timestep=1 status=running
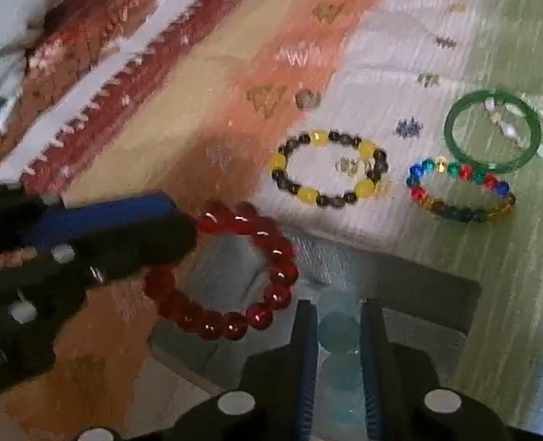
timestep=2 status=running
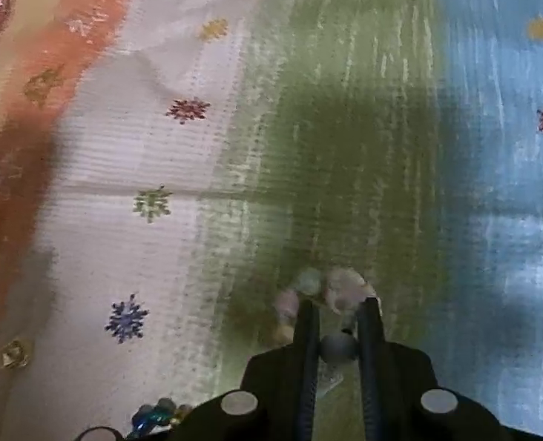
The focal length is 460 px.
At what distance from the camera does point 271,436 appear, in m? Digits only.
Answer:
0.073
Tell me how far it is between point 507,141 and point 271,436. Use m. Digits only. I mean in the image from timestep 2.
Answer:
0.173
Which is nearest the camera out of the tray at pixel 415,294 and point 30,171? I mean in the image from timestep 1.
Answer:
tray at pixel 415,294
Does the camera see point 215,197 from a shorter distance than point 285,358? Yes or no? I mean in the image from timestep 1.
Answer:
No.
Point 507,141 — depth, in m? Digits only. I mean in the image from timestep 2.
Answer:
0.186
